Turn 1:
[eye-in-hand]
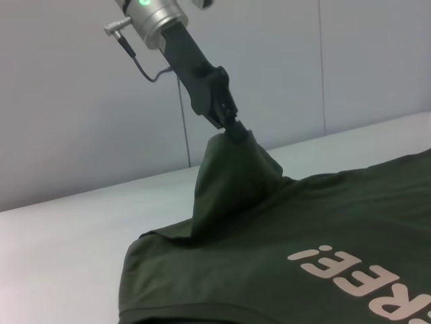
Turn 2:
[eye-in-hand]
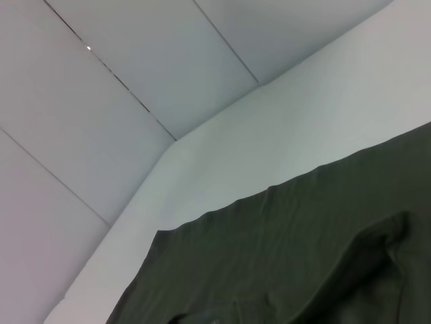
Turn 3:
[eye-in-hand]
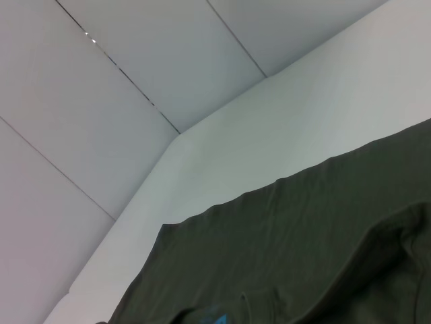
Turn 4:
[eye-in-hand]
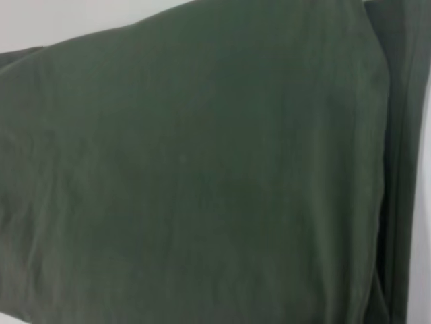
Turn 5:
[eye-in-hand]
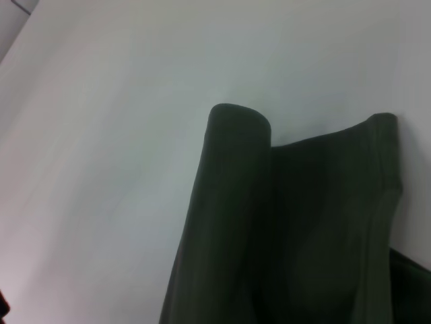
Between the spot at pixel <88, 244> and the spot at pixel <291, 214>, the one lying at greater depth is the spot at pixel <88, 244>.
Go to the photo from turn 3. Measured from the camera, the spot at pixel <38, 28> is 109.3 cm away.
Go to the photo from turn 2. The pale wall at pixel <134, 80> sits 123.4 cm from the camera.
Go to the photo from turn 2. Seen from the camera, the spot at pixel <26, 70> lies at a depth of 106.0 cm.
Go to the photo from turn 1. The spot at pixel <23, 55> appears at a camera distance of 74.3 cm.
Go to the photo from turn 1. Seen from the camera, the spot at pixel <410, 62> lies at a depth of 114.1 cm.
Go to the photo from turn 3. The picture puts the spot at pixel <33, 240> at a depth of 92.0 cm.
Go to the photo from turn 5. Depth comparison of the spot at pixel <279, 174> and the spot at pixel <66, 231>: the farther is the spot at pixel <66, 231>.
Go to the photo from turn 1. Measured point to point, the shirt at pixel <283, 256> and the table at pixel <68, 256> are 26.7 cm apart.
